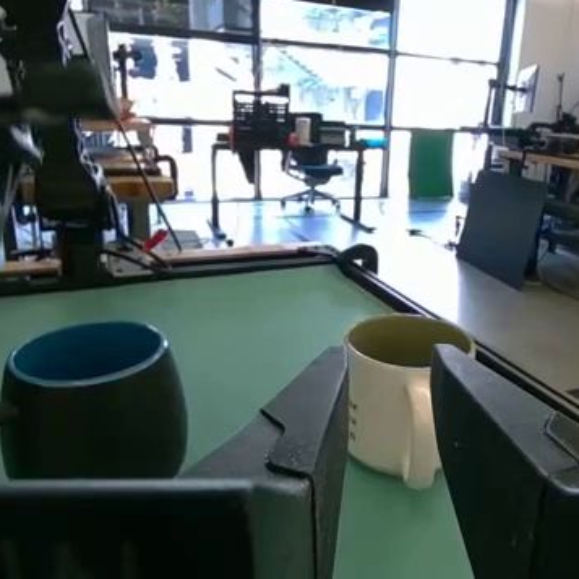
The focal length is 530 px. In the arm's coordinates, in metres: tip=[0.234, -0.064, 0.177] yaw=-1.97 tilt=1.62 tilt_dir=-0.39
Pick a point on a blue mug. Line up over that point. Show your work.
Blue mug: at (96, 419)
Spot straight below the gripper: below the picture
Gap right in the picture ≈ -0.132 m
Gap up in the picture ≈ 0.130 m
Picture right, in the arm's axes = (cos(yaw), sin(yaw)) = (cos(-1.97), sin(-1.97)) = (-0.389, -0.921)
Picture up, in the arm's axes = (-sin(yaw), cos(yaw)) = (0.921, -0.389)
Move = gap right × picture right + gap up × picture up = -0.132 × (-0.389, -0.921) + 0.130 × (0.921, -0.389) = (0.171, 0.071) m
Target = tip + move = (0.234, -0.064) + (0.171, 0.071) = (0.405, 0.007) m
Length of the move = √(0.171² + 0.071²) = 0.185 m
Already lined up (within 0.02 m)? 0.185 ≥ 0.02, so no
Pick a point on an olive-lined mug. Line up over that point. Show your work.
Olive-lined mug: at (403, 398)
Spot straight below the gripper: below the picture
Gap right in the picture ≈ 0.031 m
Gap up in the picture ≈ 0.214 m
Picture right, in the arm's axes = (cos(yaw), sin(yaw)) = (cos(-1.97), sin(-1.97)) = (-0.389, -0.921)
Picture up, in the arm's axes = (-sin(yaw), cos(yaw)) = (0.921, -0.389)
Move = gap right × picture right + gap up × picture up = 0.031 × (-0.389, -0.921) + 0.214 × (0.921, -0.389) = (0.185, -0.112) m
Target = tip + move = (0.234, -0.064) + (0.185, -0.112) = (0.419, -0.176) m
Length of the move = √(0.185² + (-0.112)²) = 0.216 m
Already lined up (within 0.02 m)? 0.216 ≥ 0.02, so no
